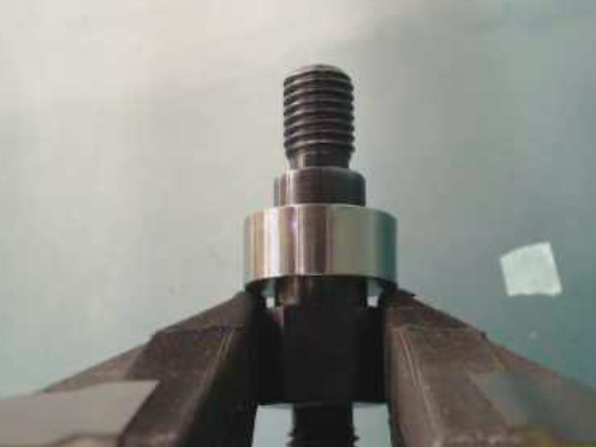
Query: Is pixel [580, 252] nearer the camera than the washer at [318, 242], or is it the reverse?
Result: washer at [318, 242]
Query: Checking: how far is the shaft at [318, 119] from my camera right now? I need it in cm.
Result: 16.0
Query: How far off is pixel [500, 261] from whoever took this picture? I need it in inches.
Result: 8.5
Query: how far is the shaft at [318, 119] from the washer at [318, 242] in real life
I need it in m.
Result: 0.020
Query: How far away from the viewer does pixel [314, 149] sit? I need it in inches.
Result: 6.3
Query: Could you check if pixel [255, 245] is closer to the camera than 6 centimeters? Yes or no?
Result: No.
